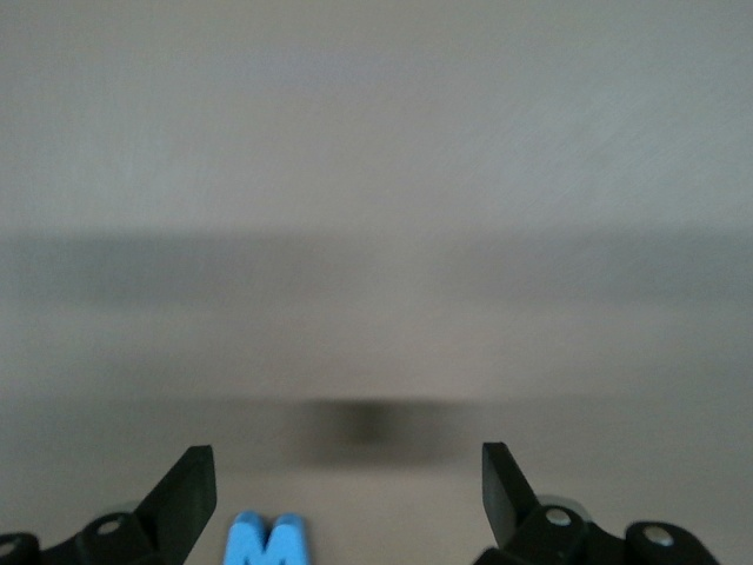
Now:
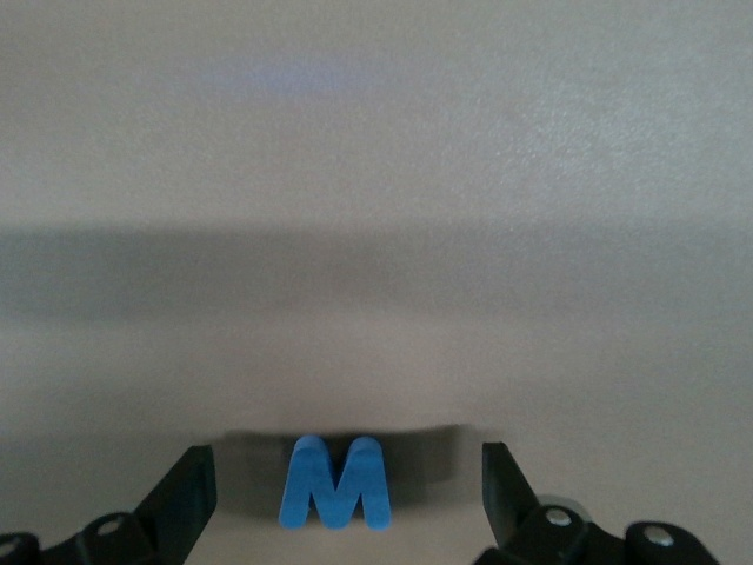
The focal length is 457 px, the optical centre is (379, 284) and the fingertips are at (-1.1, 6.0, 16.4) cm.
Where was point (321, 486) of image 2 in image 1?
[254, 553]
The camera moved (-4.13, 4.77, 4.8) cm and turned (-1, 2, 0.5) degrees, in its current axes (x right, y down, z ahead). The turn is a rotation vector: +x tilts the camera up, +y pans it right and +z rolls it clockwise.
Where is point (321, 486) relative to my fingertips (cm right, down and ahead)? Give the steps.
Match in image 1: (254, 553)
Lens distortion: small
Without the rotation = (254, 553) rotated by (1, -2, -0.5) degrees = (240, 546)
Parallax in x = 240 - 321 = -81 px
Pixels from centre = 240 - 379 = -139 px
Depth = (focal length * move right - pixels from centre * move ahead) / parallax = (457 * (-4.13) - (-139) * 4.8) / (-81) = (-1887.41 - (-667.2)) / (-81) = -1220.21 / (-81) = 15.1 cm
Right of the camera = (x - centre x) * depth / focal length = (321 - 379) * 15.1 / 457 = -1.9 cm
Down from the camera = (y - centre y) * depth / focal length = (486 - 284) * 15.1 / 457 = 6.7 cm
From the fingertips = (right, down, depth) - fingertips = (-1.9, 6.7, 15.1) - (-1.1, 6.0, 16.4) = (-0.8, 0.7, -1.3) cm
Between the fingers? yes
